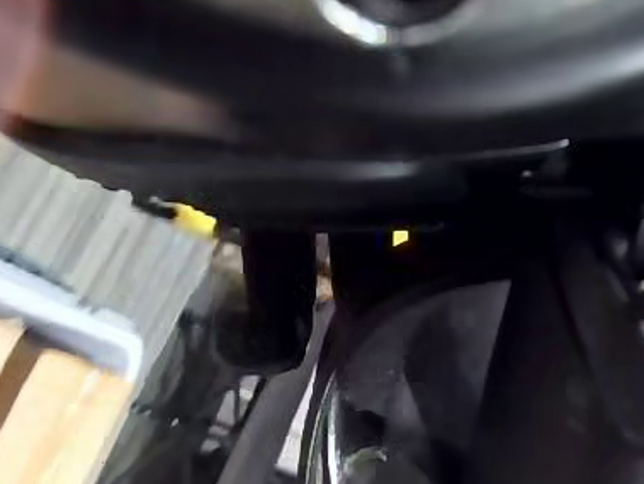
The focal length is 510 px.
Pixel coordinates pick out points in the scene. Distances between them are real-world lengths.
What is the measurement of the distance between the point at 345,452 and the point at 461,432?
24 millimetres

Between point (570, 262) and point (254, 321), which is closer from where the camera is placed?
point (570, 262)

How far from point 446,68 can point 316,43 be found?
1.1 cm

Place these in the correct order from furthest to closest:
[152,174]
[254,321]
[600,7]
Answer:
[254,321] → [152,174] → [600,7]

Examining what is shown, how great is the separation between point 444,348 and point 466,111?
0.179 feet

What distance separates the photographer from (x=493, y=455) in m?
0.06

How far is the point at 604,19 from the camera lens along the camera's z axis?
0.04 m

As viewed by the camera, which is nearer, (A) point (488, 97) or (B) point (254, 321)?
(A) point (488, 97)

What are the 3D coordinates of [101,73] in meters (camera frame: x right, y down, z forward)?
(-0.019, -0.014, 0.050)

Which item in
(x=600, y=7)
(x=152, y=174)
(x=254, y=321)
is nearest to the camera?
(x=600, y=7)

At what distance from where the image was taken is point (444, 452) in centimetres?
9.3

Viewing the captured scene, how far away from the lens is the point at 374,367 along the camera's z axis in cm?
9.5

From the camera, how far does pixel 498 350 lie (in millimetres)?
68

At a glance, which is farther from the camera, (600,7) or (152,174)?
(152,174)

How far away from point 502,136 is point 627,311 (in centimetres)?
2.0

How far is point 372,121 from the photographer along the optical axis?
4.8 centimetres

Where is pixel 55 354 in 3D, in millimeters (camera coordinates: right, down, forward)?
(-240, 105, 492)

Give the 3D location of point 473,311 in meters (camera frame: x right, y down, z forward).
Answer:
(0.027, 0.012, 0.087)

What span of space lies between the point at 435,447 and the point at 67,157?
7.6 centimetres

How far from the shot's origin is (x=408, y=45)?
0.04 m

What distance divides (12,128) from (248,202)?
25 millimetres

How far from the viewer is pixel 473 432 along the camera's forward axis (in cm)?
7.9

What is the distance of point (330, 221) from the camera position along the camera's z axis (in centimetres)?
8.0
